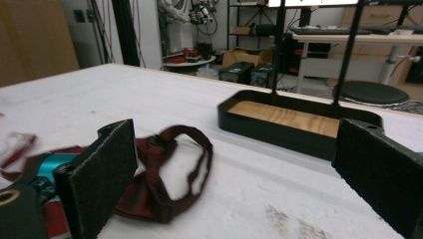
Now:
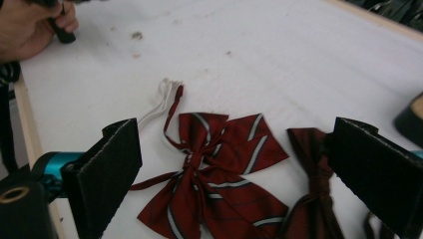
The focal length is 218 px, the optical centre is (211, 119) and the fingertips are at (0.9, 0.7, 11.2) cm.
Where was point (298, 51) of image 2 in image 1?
[153, 101]
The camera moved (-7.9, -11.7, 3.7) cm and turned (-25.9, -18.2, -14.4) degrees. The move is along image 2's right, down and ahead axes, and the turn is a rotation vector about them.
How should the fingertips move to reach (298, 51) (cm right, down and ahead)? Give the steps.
Match in image 1: (153, 101)
Lens distortion: small
With the camera's turn undone = (153, 101) rotated by (25.9, 18.2, 14.4) degrees = (241, -15)
Parallax in y = -15 - 51 = -66 px
Pixels from centre = -15 - 119 = -134 px
Depth = (focal length * move down - pixels from centre * move ahead) / parallax = (218 * (-11.7) - (-134) * 3.7) / (-66) = (-2550.6 - (-495.8)) / (-66) = -2054.8 / (-66) = 31.1 cm
Right of the camera ≈ 12.6 cm
Down from the camera ≈ -9.8 cm
Offset = (right, down, depth) - fingertips = (12.6, -9.8, 31.1) - (0.9, 0.7, 11.2) = (11.7, -10.5, 19.9) cm
If I closed now, would that point be between the fingertips? no
